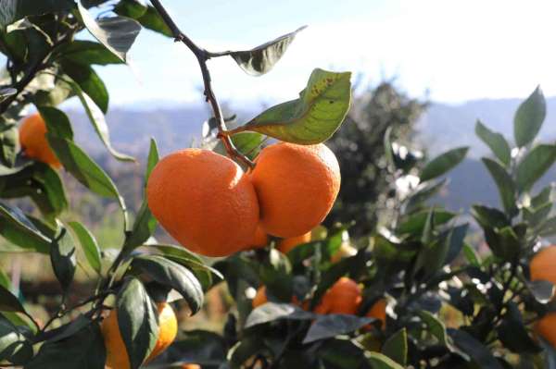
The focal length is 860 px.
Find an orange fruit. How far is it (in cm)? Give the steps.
Pixel: (204, 202)
Edge pixels: (157, 164), (249, 240)
Size in pixels = sqrt((249 - 157)^2 + (240 - 164)^2) = 119 px
True size ≈ 7.7 cm
Distance from the camera = focal length * true size / size in pixels = 860 * 7.7 / 119 = 55.6 cm
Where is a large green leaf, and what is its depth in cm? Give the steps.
Pixel: (308, 111)
Edge pixels: (233, 132), (350, 89)
Size in pixels = sqrt((350 - 233)^2 + (132 - 89)^2) = 125 px
True size ≈ 7.5 cm
Distance from the camera = focal length * true size / size in pixels = 860 * 7.5 / 125 = 51.6 cm
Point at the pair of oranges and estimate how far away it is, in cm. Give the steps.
Pixel: (243, 196)
Edge pixels: (150, 207), (339, 185)
Size in pixels = sqrt((339 - 150)^2 + (207 - 185)^2) = 190 px
True size ≈ 12.4 cm
Distance from the camera = focal length * true size / size in pixels = 860 * 12.4 / 190 = 56.1 cm
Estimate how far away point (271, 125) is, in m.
0.536
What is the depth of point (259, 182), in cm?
57.8
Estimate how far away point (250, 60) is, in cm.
56.2
